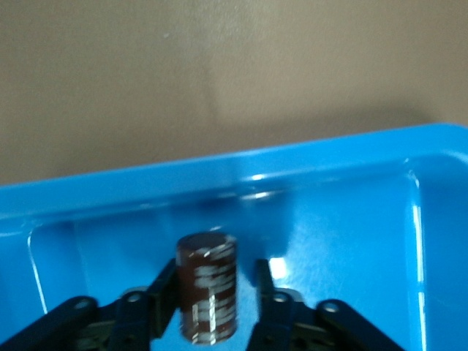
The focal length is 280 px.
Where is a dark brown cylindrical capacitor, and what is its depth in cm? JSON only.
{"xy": [205, 259], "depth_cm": 12.2}
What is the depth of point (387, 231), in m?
0.161
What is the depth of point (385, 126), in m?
0.155
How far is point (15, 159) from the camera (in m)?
0.144
